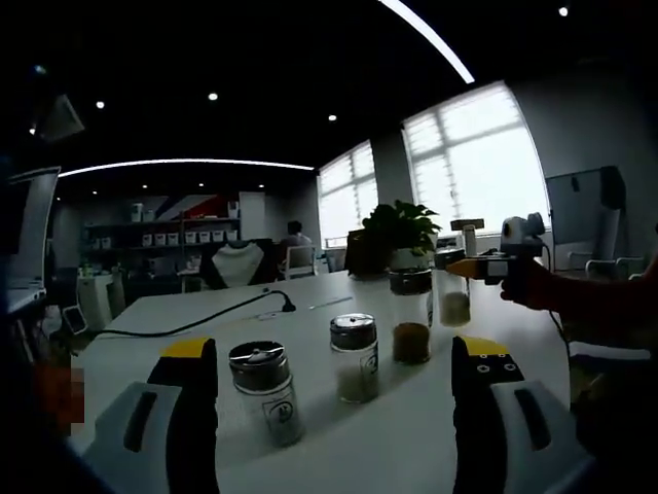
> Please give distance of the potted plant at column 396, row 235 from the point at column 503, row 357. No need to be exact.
about 96 centimetres
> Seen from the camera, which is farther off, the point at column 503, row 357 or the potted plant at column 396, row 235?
the potted plant at column 396, row 235
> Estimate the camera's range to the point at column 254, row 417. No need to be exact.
about 11 centimetres
